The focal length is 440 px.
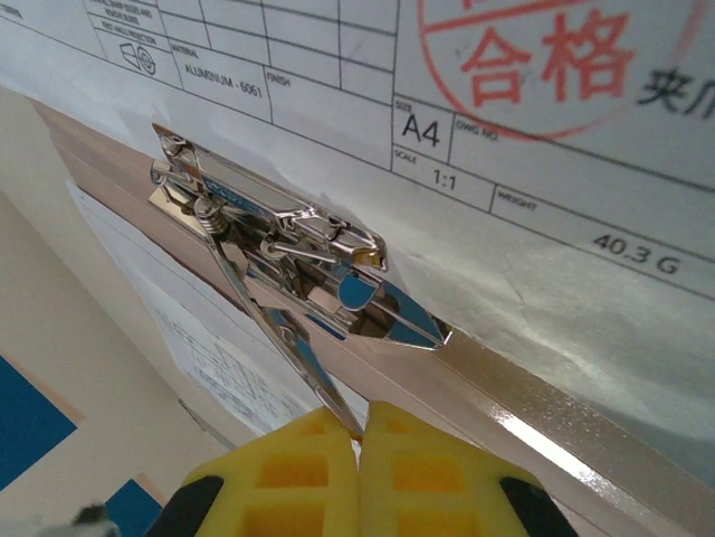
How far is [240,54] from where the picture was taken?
72 mm

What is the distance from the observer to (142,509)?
70.8cm

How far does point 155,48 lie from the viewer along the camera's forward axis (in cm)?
8.9

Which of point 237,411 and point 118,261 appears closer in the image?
point 118,261

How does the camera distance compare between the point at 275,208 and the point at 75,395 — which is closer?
the point at 275,208

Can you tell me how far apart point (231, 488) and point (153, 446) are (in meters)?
0.77

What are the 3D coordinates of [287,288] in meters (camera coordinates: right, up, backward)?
(-0.019, -0.005, -0.121)

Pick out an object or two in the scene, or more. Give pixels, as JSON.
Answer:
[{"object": "red-stamped drawing sheet", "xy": [536, 201]}, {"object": "folder", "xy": [480, 374]}]

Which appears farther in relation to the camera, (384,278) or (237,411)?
(237,411)

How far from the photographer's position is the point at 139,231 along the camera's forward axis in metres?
0.20

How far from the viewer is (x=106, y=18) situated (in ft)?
0.31

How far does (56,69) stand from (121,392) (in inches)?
25.73

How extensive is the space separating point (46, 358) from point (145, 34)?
674 mm

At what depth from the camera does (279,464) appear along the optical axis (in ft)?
0.23

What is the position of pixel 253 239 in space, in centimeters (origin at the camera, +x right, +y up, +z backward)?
(-2.8, 0.8, -12.0)

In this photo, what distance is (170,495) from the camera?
2.420ft

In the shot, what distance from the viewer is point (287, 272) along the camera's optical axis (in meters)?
0.12

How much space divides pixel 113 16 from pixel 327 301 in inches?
3.10
